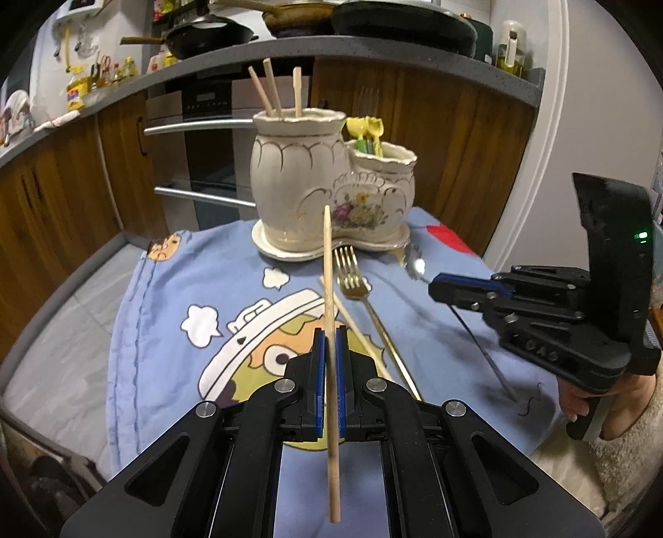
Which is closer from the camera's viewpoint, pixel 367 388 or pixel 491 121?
pixel 367 388

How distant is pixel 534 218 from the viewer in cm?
31.9

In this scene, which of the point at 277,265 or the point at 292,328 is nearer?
the point at 292,328

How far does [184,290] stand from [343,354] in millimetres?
197

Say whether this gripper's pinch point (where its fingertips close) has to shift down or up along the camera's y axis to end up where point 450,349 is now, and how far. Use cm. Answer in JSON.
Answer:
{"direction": "down", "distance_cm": 3.3}

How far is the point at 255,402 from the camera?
6.9 cm

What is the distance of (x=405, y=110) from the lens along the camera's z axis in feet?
1.274

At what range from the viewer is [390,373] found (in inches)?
7.24

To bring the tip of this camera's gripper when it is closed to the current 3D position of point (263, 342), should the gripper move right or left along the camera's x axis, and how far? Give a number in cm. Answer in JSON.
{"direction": "left", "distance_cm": 5.5}

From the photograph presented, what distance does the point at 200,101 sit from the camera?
0.480 m

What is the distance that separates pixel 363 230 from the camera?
0.869 feet

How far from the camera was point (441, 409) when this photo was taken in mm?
65

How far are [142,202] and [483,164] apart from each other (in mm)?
1132

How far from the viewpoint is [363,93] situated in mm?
391

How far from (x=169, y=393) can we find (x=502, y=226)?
56.4 cm

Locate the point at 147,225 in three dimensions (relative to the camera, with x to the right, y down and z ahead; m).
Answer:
(-0.796, -0.206, 0.878)

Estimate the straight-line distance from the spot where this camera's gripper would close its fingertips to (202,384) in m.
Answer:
0.110

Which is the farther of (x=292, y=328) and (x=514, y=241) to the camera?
(x=514, y=241)

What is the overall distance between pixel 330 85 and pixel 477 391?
529 mm

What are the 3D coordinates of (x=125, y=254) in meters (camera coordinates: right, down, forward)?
(-1.057, -0.098, 0.989)

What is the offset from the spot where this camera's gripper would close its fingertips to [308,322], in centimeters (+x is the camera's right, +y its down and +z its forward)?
(-2.0, 0.8, 8.7)

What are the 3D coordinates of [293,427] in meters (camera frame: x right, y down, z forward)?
(-0.011, 0.046, 0.065)

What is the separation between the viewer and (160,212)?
793 millimetres

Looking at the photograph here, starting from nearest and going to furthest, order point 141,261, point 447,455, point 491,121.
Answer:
point 447,455
point 141,261
point 491,121

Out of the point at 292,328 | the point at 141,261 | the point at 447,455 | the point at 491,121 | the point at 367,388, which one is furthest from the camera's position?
the point at 491,121

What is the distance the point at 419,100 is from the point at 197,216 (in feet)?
2.346

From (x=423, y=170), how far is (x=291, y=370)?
0.473 m
